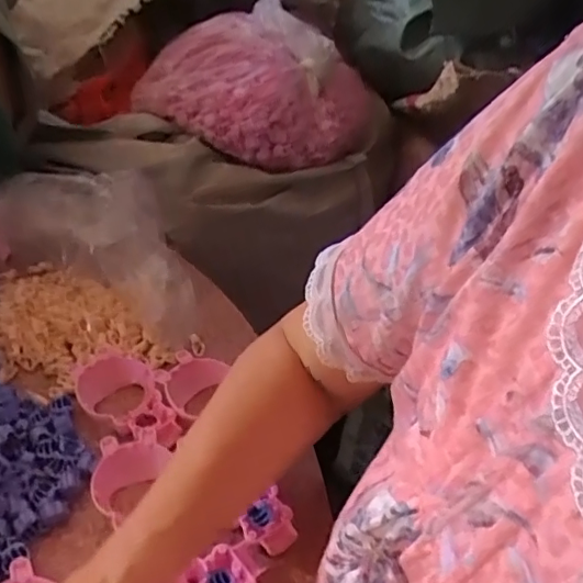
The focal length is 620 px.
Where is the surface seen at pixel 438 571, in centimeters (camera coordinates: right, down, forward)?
(5.7, 10.9, 23.9)

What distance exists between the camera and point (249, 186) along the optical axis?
75.1 cm

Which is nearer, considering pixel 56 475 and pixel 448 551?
pixel 448 551

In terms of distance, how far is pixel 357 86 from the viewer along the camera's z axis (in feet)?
2.80

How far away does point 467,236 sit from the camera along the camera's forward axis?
26.0cm

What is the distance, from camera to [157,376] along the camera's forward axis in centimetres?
49.7

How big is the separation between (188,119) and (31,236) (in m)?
0.25

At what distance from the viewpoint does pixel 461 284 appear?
260 mm

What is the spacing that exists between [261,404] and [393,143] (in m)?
0.64

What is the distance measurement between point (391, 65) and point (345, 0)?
10.49 inches

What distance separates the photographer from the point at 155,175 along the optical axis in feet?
2.23

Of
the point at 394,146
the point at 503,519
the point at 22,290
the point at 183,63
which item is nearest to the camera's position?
the point at 503,519

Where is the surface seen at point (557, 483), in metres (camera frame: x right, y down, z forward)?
(0.084, 0.061, 0.197)

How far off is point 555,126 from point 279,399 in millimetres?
219

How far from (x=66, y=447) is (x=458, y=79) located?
585 millimetres

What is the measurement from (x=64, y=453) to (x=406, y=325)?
0.28m

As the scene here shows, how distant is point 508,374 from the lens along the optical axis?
8.85 inches

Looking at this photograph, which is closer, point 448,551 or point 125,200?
point 448,551

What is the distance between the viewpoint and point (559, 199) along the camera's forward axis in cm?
22.6

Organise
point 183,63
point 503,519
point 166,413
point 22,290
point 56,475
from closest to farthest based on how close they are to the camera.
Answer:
1. point 503,519
2. point 56,475
3. point 166,413
4. point 22,290
5. point 183,63

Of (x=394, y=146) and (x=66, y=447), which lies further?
(x=394, y=146)

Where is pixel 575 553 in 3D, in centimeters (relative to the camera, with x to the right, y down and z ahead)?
(8.6, 7.9, 18.7)

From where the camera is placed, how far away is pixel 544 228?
0.23 metres
